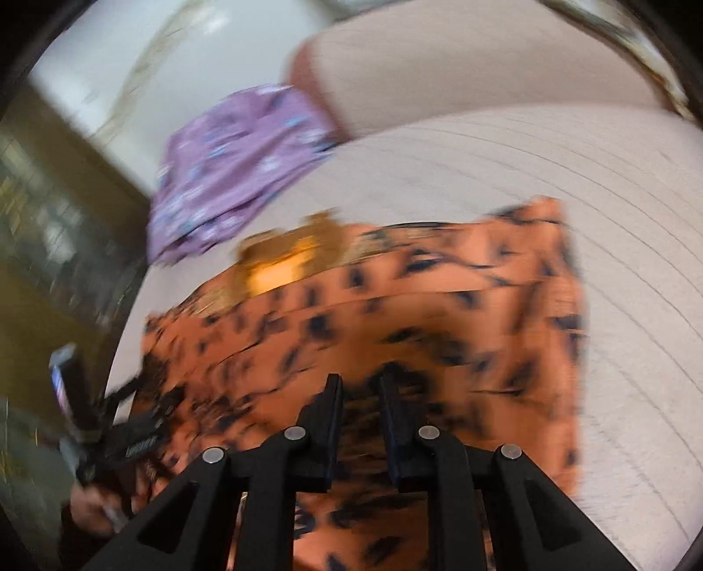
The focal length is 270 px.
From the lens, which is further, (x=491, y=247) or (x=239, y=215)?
(x=239, y=215)

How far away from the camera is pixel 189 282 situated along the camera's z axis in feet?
1.24

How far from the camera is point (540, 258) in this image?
121 millimetres

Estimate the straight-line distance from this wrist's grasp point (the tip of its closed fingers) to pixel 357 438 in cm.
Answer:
3.4

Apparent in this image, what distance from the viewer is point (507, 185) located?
0.624ft

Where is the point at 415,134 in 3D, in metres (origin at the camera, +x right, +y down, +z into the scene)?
(0.080, -0.236, 0.304)

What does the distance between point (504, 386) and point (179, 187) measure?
0.67m

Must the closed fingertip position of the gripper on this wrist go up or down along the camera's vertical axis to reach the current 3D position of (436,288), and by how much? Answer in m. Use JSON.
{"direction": "up", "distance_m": 0.047}

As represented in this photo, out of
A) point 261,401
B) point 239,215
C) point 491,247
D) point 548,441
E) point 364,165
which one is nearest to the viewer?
point 548,441

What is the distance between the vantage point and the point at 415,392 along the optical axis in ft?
0.43

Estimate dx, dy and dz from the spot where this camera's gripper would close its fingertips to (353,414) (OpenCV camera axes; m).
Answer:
(-0.003, 0.022, 0.010)

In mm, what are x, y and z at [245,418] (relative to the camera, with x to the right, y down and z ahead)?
(-76, 76, 163)

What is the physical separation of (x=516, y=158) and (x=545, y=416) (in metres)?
0.23

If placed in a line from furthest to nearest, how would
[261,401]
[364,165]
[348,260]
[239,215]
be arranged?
[239,215] → [364,165] → [348,260] → [261,401]

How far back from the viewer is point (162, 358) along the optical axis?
0.26 meters

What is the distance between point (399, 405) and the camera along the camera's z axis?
0.306ft

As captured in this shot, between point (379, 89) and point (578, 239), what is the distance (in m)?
0.35

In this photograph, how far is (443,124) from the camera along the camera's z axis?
0.948ft

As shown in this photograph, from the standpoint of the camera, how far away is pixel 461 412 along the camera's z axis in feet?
0.39

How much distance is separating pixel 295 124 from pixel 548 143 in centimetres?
34.7

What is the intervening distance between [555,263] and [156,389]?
384mm

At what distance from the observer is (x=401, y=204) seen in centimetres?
23.6

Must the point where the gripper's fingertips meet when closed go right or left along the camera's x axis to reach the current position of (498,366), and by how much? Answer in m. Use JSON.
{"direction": "right", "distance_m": 0.070}

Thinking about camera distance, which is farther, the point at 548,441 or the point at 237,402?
the point at 237,402

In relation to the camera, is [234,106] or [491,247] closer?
[491,247]

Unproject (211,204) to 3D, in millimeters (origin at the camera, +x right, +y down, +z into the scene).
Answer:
(-223, -159, 351)

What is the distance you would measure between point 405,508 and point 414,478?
7.5 centimetres
